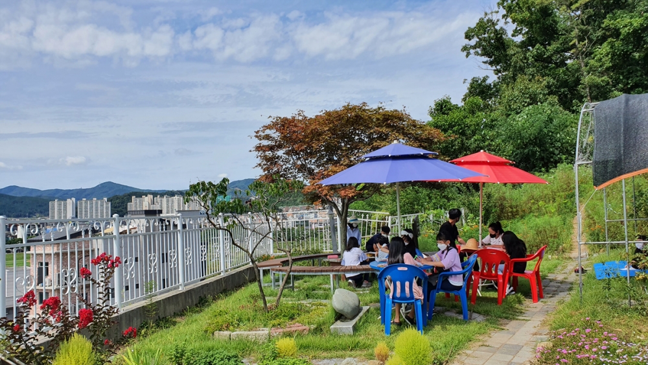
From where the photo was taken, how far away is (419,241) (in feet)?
43.4

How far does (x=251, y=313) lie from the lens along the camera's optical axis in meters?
6.14

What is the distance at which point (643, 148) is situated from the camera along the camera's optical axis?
17.1ft

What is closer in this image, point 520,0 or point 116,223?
point 116,223

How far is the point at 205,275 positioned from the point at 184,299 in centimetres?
120

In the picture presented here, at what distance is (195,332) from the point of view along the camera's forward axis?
19.1 feet

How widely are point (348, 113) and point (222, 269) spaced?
4.15 metres

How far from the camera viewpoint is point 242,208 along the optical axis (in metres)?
6.52

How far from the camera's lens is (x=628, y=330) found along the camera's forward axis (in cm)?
467

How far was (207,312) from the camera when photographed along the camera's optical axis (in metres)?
7.23

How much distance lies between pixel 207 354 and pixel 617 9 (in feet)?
82.2

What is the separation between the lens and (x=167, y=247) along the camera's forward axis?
7.34 meters

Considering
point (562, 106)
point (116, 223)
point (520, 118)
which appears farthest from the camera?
point (562, 106)

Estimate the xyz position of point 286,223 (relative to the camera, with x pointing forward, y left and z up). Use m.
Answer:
(12.87, 1.02, -1.12)

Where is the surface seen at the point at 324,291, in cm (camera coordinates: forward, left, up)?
(820, -1, -190)

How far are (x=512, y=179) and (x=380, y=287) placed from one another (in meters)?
3.59

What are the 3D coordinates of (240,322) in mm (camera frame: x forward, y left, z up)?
(5895, 1042, -1752)

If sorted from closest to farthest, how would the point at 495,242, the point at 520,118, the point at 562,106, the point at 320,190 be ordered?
the point at 495,242 < the point at 320,190 < the point at 520,118 < the point at 562,106

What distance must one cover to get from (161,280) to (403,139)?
5.81m

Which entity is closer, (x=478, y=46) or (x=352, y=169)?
(x=352, y=169)

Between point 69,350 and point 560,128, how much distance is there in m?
18.7

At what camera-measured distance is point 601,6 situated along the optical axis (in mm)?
22125

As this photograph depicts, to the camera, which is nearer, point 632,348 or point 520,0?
point 632,348
